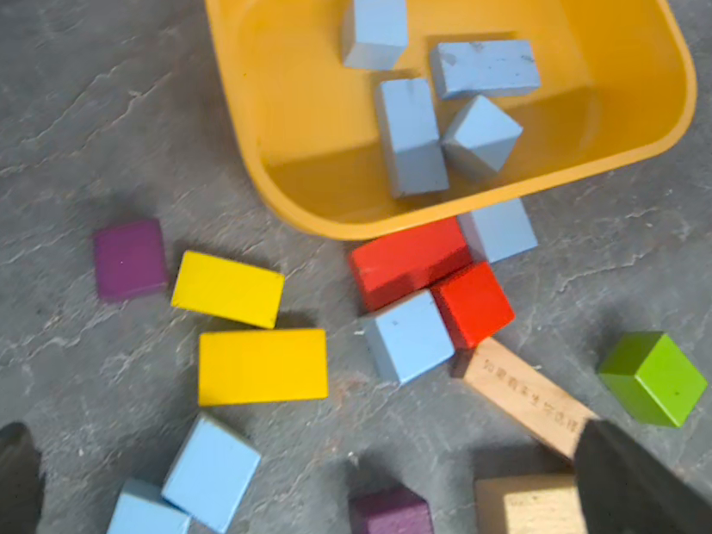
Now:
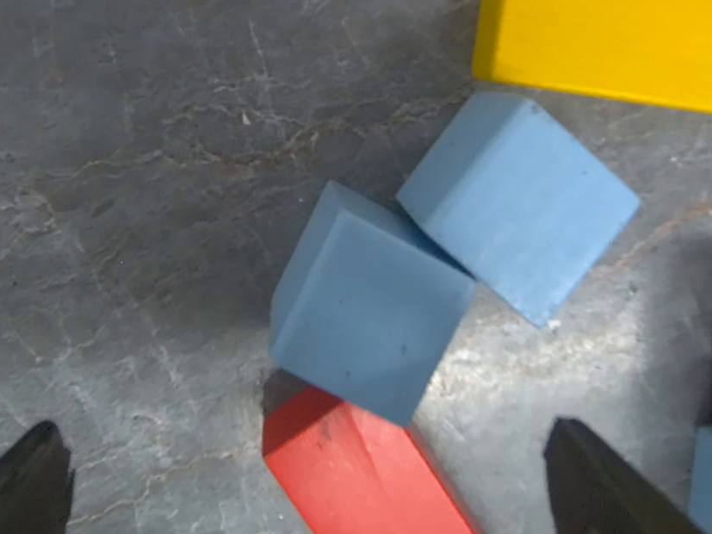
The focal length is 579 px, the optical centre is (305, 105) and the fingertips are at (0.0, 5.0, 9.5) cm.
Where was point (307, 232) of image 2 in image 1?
[115, 511]
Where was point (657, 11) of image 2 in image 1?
[270, 356]
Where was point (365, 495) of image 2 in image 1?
out of view
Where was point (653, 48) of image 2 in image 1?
[271, 374]
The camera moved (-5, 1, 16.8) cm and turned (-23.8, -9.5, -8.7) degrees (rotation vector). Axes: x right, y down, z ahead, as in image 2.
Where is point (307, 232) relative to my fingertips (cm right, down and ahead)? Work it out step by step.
In image 1: (115, 511)
Lens distortion: small
Corrected for the turn = (115, 511) rotated by (23.8, 9.5, 8.7) degrees = (207, 193)
Parallax in x = 207 - 307 = -100 px
Pixels from centre = 207 - 305 = -98 px
Depth = (focal length * move right - pixels from centre * move ahead) / parallax = (579 * (-5) - (-98) * 16.8) / (-100) = (-2895 - (-1646.4)) / (-100) = -1248.6 / (-100) = 12.5 cm
Right of the camera: about 0.0 cm
Down from the camera: about 2.5 cm
From the fingertips = (right, down, depth) - fingertips = (0.0, 2.5, 12.5) - (0.0, 5.0, 9.5) = (0.0, -2.5, 3.0) cm
Is that point where the fingertips would close? no
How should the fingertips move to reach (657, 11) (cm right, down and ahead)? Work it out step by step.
In image 1: (270, 356)
Lens distortion: small
Corrected for the turn = (270, 356) rotated by (23.8, 9.5, 8.7) degrees = (349, 101)
Parallax in x = 349 - 657 = -308 px
Pixels from centre = 349 - 305 = 44 px
Depth = (focal length * move right - pixels from centre * move ahead) / parallax = (579 * (-5) - 44 * 16.8) / (-308) = (-2895 - 739.2) / (-308) = -3634.2 / (-308) = 11.8 cm
Right of the camera = (x - centre x) * depth / focal length = (657 - 305) * 11.8 / 579 = 7.2 cm
Down from the camera = (y - centre y) * depth / focal length = (11 - 105) * 11.8 / 579 = -1.9 cm
From the fingertips = (right, down, depth) - fingertips = (7.2, -1.9, 11.8) - (0.0, 5.0, 9.5) = (7.2, -6.9, 2.3) cm
Is that point where the fingertips would close? no
